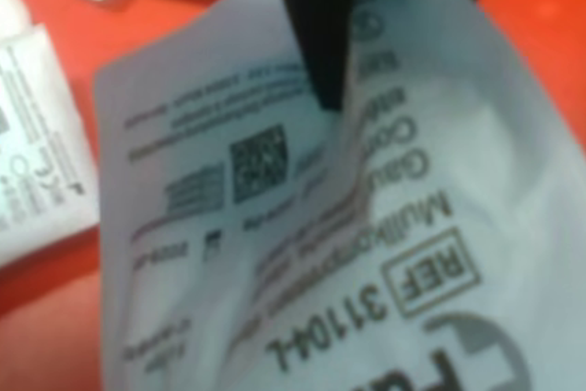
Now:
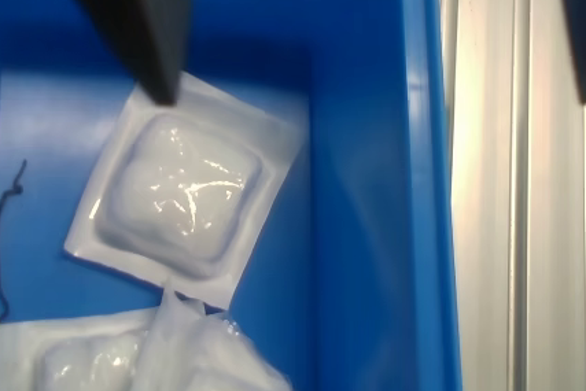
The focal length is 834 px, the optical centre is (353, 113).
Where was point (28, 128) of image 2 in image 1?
out of view
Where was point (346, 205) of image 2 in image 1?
out of view
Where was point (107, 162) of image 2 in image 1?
out of view
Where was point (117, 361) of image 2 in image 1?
out of view
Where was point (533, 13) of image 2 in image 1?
out of view
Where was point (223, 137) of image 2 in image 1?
out of view
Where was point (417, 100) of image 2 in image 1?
out of view
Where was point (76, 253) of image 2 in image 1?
out of view
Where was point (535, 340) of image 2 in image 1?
out of view
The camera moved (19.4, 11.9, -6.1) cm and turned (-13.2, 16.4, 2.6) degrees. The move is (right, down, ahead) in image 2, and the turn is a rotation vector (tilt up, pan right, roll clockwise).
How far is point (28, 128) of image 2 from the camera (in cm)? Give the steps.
In image 1: out of view, so can't triangulate
Depth ≈ 34.0 cm
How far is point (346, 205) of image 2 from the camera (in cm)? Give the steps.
In image 1: out of view, so can't triangulate
Depth ≈ 32.1 cm
